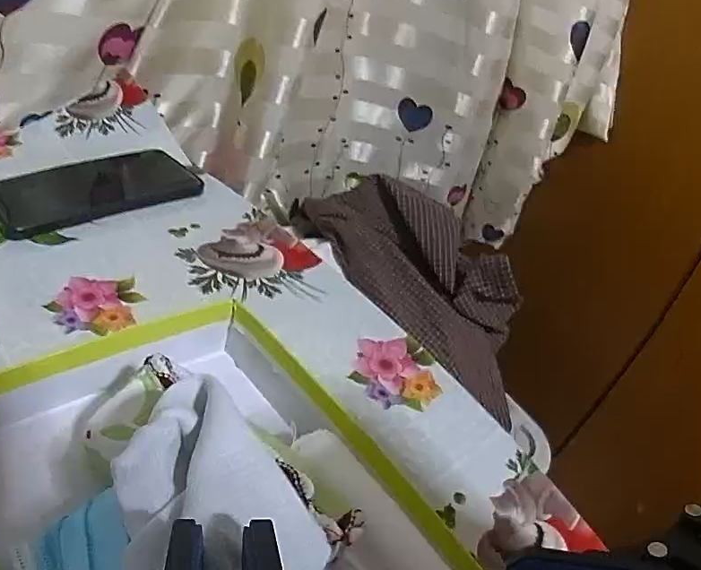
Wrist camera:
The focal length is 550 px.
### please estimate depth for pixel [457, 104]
73 centimeters

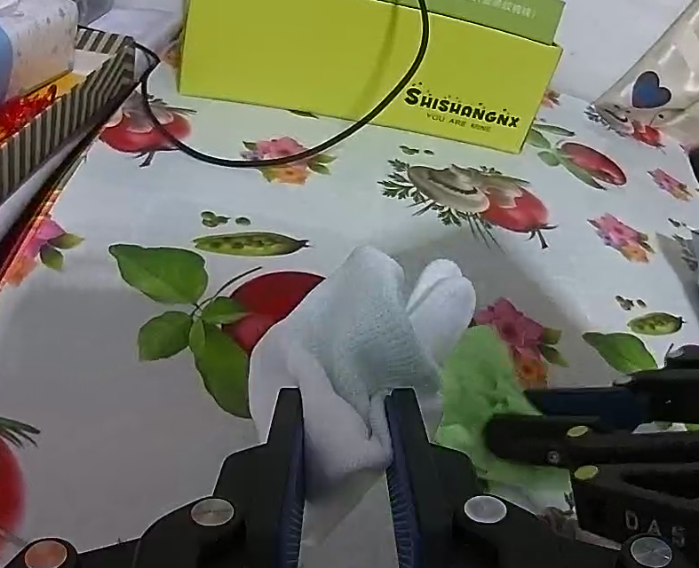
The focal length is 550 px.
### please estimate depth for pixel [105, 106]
32 centimeters

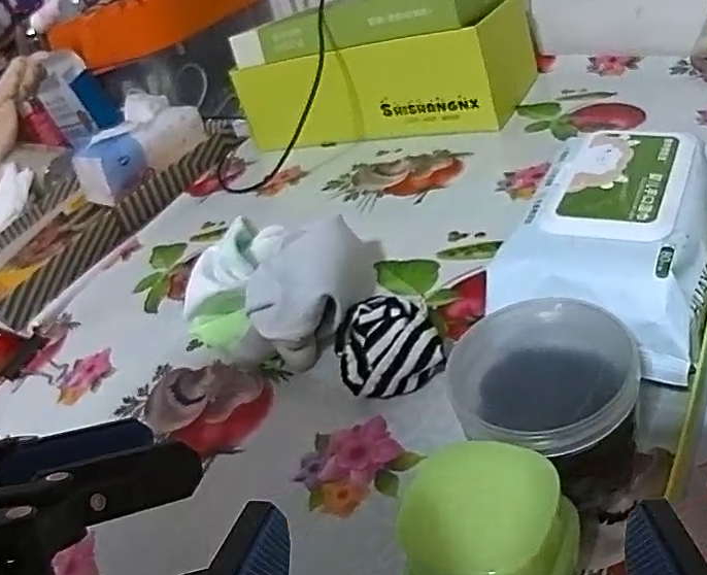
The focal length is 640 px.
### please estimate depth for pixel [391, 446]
29 centimeters

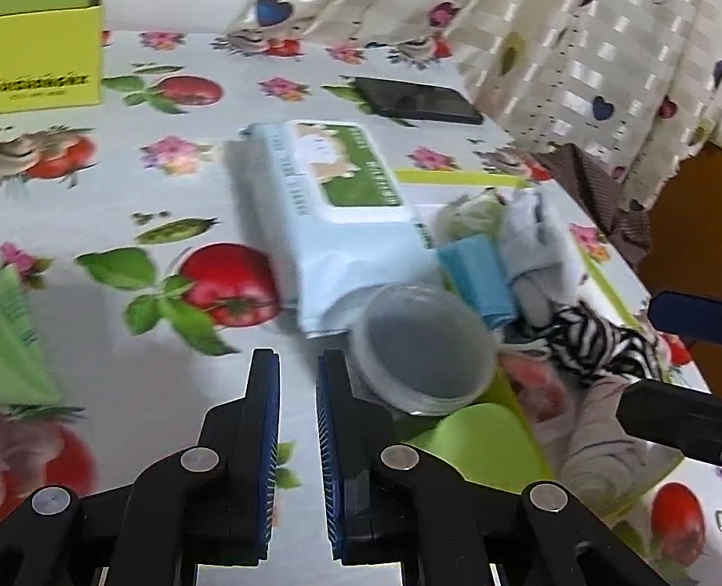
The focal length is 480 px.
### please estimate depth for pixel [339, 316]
25 centimeters

